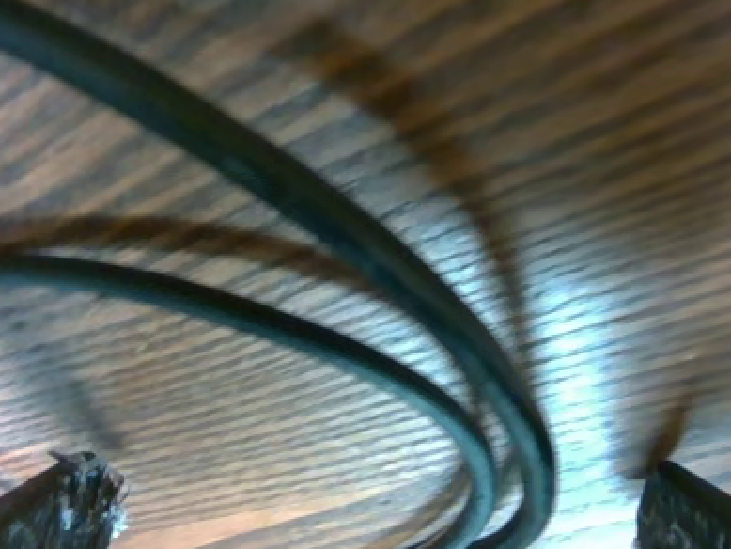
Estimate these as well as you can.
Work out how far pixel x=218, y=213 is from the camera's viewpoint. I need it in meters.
0.072 m

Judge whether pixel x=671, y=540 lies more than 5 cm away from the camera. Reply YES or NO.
YES

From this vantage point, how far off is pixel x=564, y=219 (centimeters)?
6.8 cm

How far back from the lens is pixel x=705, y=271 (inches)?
2.8 in

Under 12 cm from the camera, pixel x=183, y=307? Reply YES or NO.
YES

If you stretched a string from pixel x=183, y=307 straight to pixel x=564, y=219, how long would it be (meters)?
0.049 m

